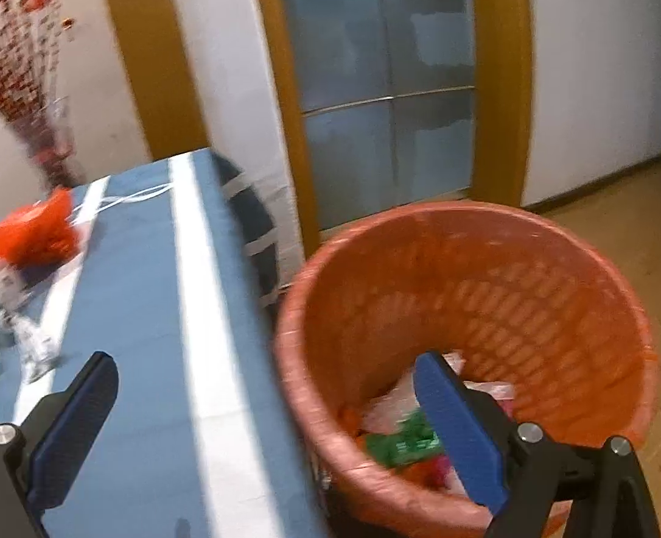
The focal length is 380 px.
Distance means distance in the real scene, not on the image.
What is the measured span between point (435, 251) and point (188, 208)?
0.834 ft

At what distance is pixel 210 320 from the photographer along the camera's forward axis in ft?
0.772

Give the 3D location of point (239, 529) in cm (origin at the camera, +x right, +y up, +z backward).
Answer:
(-3.4, -11.4, -13.1)

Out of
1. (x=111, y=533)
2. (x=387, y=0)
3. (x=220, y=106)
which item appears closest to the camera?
(x=111, y=533)

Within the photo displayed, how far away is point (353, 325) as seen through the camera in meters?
0.346

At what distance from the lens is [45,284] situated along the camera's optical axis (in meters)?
0.279

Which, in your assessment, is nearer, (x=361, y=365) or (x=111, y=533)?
(x=111, y=533)

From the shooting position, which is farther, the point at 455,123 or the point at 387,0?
the point at 455,123

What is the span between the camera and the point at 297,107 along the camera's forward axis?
3.045 ft

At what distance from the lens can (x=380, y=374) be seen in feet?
1.322

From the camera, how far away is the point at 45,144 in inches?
19.23

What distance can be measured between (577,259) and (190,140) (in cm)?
88.6

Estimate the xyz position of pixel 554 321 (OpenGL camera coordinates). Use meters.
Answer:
(0.221, -0.052, -0.315)

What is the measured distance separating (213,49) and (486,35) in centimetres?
112.8

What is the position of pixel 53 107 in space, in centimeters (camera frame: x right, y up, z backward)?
(-47.1, 28.4, -47.3)

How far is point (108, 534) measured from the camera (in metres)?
0.120

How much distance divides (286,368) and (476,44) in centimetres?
162.1

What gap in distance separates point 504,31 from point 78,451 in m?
1.621

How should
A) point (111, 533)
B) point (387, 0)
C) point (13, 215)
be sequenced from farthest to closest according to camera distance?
point (387, 0) → point (13, 215) → point (111, 533)

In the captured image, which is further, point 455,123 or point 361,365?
point 455,123

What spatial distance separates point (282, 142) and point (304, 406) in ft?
2.973

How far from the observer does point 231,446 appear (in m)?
0.165

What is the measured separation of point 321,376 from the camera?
0.268 metres
